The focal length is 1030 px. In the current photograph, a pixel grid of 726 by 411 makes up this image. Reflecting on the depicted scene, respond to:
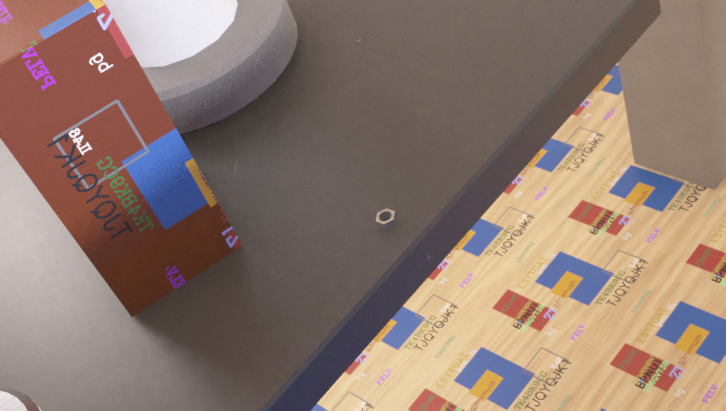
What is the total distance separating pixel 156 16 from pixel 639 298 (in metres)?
0.896

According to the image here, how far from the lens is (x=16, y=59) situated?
1.433ft

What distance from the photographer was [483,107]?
1.878ft

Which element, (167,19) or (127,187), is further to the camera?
(167,19)

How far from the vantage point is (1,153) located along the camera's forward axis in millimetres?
684

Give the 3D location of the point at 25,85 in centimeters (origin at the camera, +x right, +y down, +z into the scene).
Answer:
(-14.5, -5.2, 44.5)

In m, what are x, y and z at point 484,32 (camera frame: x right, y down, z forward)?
(0.073, -0.103, 0.619)

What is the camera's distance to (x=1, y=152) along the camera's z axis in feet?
2.246

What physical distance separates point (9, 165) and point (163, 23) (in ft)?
0.491

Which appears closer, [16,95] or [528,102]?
[16,95]

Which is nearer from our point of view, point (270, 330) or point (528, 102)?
point (270, 330)

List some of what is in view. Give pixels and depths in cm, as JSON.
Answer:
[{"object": "nut", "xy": [386, 215], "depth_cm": 53.4}]

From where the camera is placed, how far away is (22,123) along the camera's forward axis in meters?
0.453

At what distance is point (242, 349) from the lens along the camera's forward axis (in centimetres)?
50.2

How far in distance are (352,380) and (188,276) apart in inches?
33.76

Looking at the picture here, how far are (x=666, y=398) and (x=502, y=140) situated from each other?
775 millimetres

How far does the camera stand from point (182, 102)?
0.616 m

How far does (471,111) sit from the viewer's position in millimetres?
573
